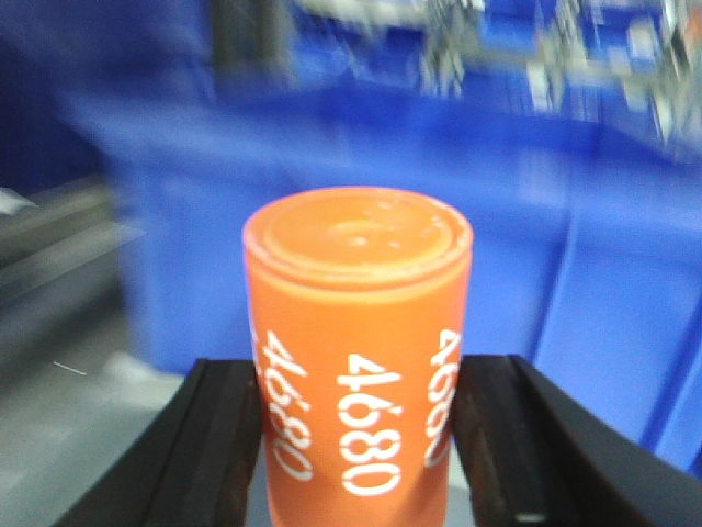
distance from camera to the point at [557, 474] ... 79 millimeters
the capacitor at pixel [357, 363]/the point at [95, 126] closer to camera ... the capacitor at pixel [357, 363]
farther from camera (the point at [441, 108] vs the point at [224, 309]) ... the point at [441, 108]
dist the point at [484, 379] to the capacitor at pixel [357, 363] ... 27 millimeters
